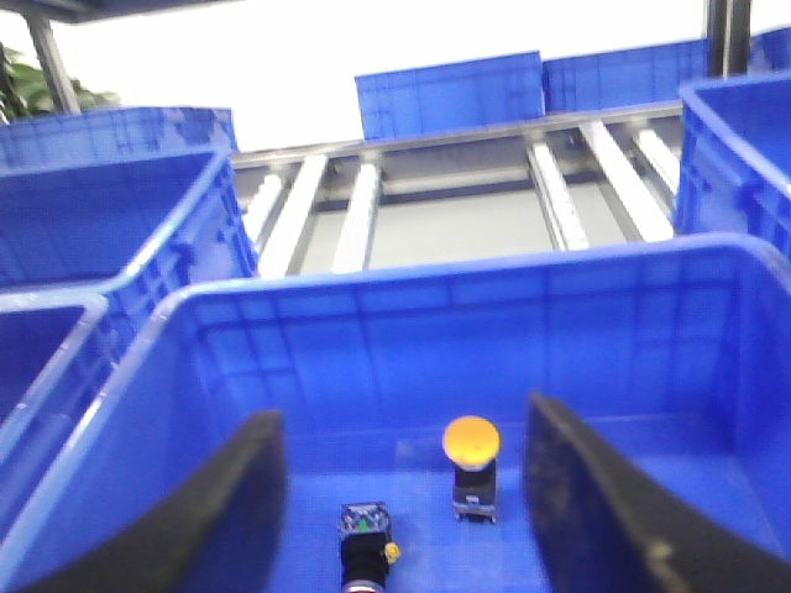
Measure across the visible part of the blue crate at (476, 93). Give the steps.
Actual span ~ 38.9 cm
Edges: (361, 109), (540, 85)
Apparent span = sqrt((540 - 361)**2 + (109 - 85)**2) = 181 px
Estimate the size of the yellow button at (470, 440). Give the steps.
Actual span ~ 3.6 cm
Edges: (452, 422), (489, 460)
Apparent span = sqrt((489 - 452)**2 + (460 - 422)**2) = 53 px
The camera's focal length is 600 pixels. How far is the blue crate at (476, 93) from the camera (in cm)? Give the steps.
Depth = focal length * actual span / apparent span = 600 * 38.9 / 181 = 129.0 cm
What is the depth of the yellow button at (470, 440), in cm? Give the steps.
Depth = focal length * actual span / apparent span = 600 * 3.6 / 53 = 40.8 cm
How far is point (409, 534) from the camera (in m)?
0.438
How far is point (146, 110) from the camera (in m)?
1.441
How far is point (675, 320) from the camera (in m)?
0.438
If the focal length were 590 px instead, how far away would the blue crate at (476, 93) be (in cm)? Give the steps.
Depth = focal length * actual span / apparent span = 590 * 38.9 / 181 = 126.8 cm
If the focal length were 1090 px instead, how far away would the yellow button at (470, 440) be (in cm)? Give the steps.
Depth = focal length * actual span / apparent span = 1090 * 3.6 / 53 = 74.0 cm
